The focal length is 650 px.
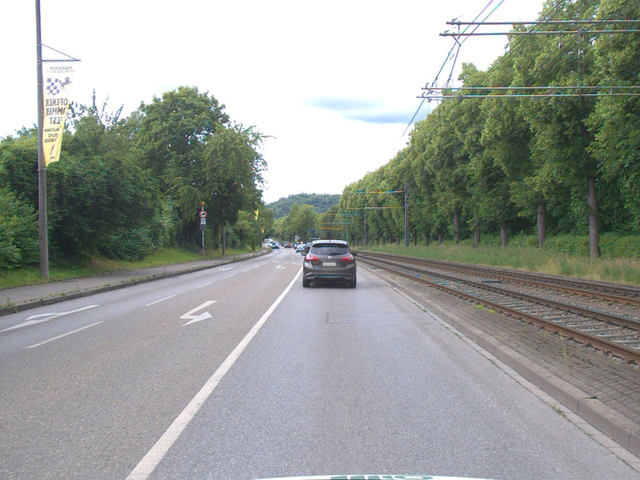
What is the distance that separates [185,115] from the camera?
58.9 metres

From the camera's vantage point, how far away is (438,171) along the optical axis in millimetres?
64667

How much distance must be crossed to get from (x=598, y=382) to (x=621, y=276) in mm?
17566

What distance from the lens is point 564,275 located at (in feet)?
84.3

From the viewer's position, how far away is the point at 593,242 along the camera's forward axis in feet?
108

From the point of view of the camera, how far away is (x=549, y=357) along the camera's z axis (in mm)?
7562

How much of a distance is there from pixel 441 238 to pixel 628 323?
61.7 meters

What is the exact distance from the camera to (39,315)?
14714mm

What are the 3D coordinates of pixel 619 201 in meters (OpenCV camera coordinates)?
(14.93, -1.83, 31.57)

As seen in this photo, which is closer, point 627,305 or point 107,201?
point 627,305

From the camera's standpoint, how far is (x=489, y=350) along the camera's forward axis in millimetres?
9047

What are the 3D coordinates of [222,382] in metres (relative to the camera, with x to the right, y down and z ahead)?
(-1.03, 1.44, 6.90)

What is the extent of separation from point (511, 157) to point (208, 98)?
34051mm

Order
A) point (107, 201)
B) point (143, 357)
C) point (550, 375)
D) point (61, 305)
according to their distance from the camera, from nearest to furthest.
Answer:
1. point (550, 375)
2. point (143, 357)
3. point (61, 305)
4. point (107, 201)

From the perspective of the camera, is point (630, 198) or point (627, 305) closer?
point (627, 305)

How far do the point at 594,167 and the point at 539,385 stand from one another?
90.4 feet

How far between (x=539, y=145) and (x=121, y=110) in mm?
23048

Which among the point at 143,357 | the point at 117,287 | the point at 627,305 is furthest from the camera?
the point at 117,287

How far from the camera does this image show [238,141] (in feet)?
181

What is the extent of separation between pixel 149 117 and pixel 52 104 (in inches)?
1529

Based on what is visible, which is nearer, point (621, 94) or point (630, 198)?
point (621, 94)

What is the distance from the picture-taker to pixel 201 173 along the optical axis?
57.5m

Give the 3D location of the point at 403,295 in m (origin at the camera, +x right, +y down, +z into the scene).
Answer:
(2.36, 1.48, 18.27)
